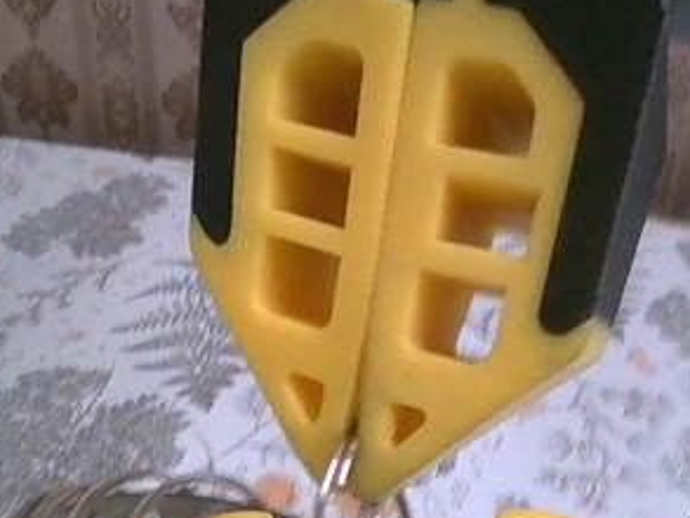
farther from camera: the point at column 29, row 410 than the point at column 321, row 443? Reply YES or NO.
YES

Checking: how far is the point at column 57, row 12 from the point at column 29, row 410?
391 millimetres

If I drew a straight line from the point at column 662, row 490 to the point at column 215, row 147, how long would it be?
363 millimetres

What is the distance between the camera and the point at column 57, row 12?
724 millimetres

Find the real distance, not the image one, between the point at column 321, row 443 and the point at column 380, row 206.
31 millimetres

